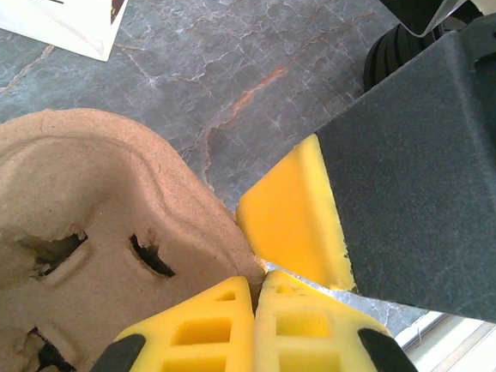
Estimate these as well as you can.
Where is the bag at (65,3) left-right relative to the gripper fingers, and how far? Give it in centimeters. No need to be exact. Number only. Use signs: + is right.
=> -8
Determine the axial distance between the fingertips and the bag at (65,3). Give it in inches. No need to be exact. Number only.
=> 3
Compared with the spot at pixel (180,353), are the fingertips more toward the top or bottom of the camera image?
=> top
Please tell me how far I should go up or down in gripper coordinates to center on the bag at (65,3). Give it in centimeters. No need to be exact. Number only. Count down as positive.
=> -7
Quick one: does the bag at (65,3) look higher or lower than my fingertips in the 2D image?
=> higher
